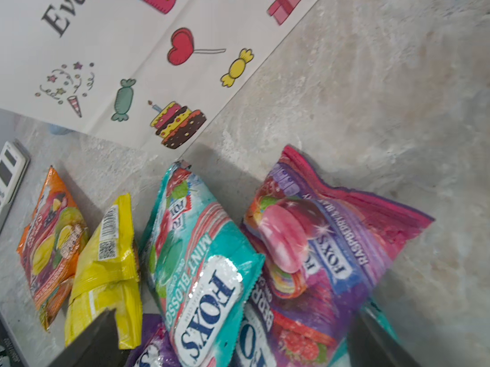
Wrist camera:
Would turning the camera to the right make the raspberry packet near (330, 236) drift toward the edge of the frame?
no

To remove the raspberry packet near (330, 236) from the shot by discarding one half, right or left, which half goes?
right

